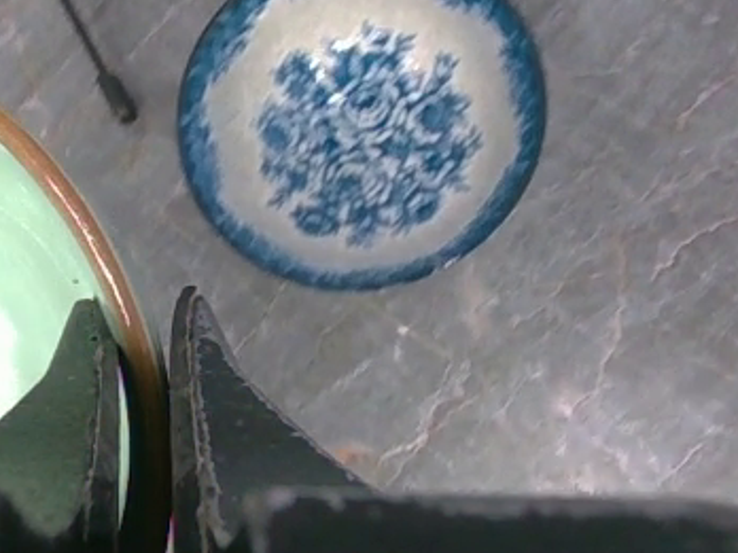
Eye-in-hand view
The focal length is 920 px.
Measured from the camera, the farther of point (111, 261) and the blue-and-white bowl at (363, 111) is the blue-and-white bowl at (363, 111).
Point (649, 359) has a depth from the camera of 33.7 cm.
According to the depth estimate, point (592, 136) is 34.9 cm from the camera.
